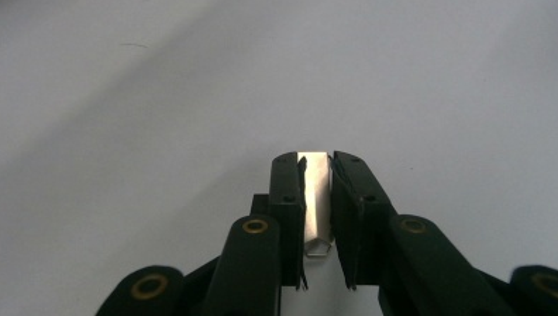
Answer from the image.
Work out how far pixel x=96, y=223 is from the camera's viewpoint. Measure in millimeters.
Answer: 109 mm
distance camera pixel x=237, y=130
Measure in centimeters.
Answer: 12.5 cm
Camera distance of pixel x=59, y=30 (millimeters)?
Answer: 140 mm
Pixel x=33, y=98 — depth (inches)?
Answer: 5.0 in
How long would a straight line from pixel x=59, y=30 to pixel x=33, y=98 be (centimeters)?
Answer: 3.6 cm
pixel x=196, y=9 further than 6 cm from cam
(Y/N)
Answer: Y
